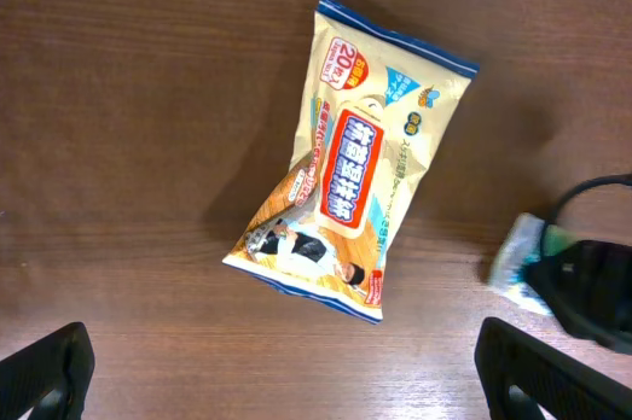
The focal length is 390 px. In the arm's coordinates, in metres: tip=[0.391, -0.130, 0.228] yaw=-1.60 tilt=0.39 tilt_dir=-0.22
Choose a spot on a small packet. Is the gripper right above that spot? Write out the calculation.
Small packet: pixel (519, 252)
Going straight down, the gripper lands at: (265, 230)
Error right in the image ≈ 0.224 m
Error up in the image ≈ -0.024 m
Image right, in the arm's axes = (cos(yaw), sin(yaw)) = (cos(-1.60), sin(-1.60)) = (-0.029, -1.000)
Image up, in the arm's axes = (-sin(yaw), cos(yaw)) = (1.000, -0.029)
Move = error right · image right + error up · image up = 0.224 · (-0.029, -1.000) + (-0.024) · (1.000, -0.029) = (-0.030, -0.223) m
Target = tip + move = (0.391, -0.130) + (-0.030, -0.223) = (0.361, -0.353) m
Length of the move = √((-0.030)² + (-0.223)²) = 0.225 m
Lined up (within 0.02 m)? 0.225 ≥ 0.02, so no
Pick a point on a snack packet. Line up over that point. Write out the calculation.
Snack packet: pixel (387, 83)
Going straight down, the gripper lands at: (265, 230)
Error right in the image ≈ 0.094 m
Error up in the image ≈ 0.113 m
Image right, in the arm's axes = (cos(yaw), sin(yaw)) = (cos(-1.60), sin(-1.60)) = (-0.029, -1.000)
Image up, in the arm's axes = (-sin(yaw), cos(yaw)) = (1.000, -0.029)
Move = error right · image right + error up · image up = 0.094 · (-0.029, -1.000) + 0.113 · (1.000, -0.029) = (0.110, -0.097) m
Target = tip + move = (0.391, -0.130) + (0.110, -0.097) = (0.501, -0.227) m
Length of the move = √(0.110² + (-0.097)²) = 0.147 m
Lined up already (within 0.02 m)? 0.147 ≥ 0.02, so no
